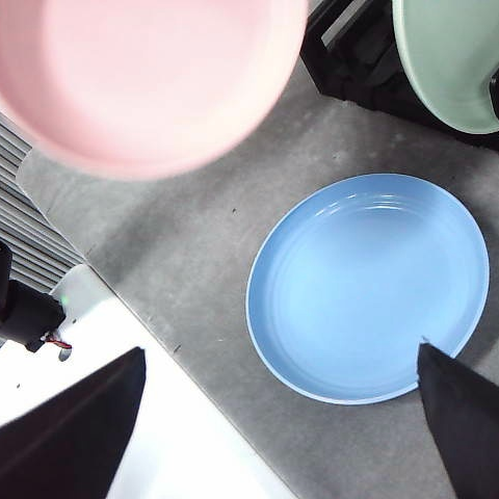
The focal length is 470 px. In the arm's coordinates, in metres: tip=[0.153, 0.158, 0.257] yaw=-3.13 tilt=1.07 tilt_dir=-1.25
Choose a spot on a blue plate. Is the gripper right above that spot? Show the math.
Blue plate: at (371, 270)
Spot straight below the gripper: (464, 492)
Error right in the picture ≈ -0.035 m
Error up in the picture ≈ 0.164 m
Picture right, in the arm's axes = (cos(yaw), sin(yaw)) = (cos(-3.13), sin(-3.13)) = (-1.000, -0.012)
Picture up, in the arm's axes = (-sin(yaw), cos(yaw)) = (0.012, -1.000)
Move = error right × picture right + error up × picture up = -0.035 × (-1.000, -0.012) + 0.164 × (0.012, -1.000) = (0.037, -0.164) m
New position = tip + move = (0.153, 0.158) + (0.037, -0.164) = (0.190, -0.006) m
Distance to move = √(0.037² + (-0.164)²) = 0.168 m
Lined up (within 0.02 m)? 0.168 ≥ 0.02, so no
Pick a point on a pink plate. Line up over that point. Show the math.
Pink plate: at (133, 88)
Spot straight below the gripper: (464, 492)
Error right in the picture ≈ -0.123 m
Error up in the picture ≈ 0.220 m
Picture right, in the arm's axes = (cos(yaw), sin(yaw)) = (cos(-3.13), sin(-3.13)) = (-1.000, -0.012)
Picture up, in the arm's axes = (-sin(yaw), cos(yaw)) = (0.012, -1.000)
Move = error right × picture right + error up × picture up = -0.123 × (-1.000, -0.012) + 0.220 × (0.012, -1.000) = (0.126, -0.219) m
New position = tip + move = (0.153, 0.158) + (0.126, -0.219) = (0.279, -0.061) m
Distance to move = √(0.126² + (-0.219)²) = 0.253 m
Lined up before moving (within 0.02 m)? 0.253 ≥ 0.02, so no
